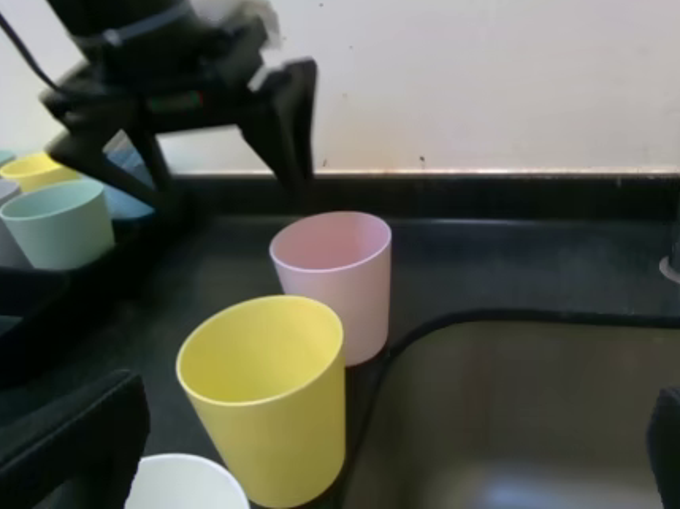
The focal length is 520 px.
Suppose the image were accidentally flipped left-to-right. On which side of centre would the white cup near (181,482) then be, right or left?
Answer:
Right
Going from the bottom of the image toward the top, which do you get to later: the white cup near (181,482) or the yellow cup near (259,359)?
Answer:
The yellow cup
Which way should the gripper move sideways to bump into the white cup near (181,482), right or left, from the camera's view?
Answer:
Left
